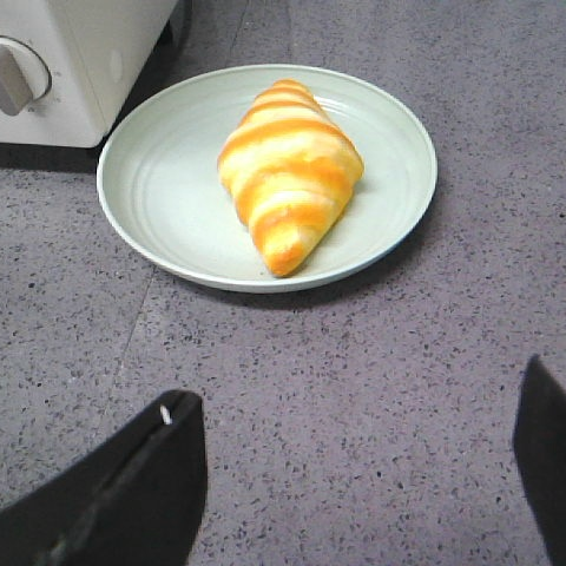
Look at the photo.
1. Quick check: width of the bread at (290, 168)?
2.9in wide.
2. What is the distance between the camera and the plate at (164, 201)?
Approximately 13.7in.
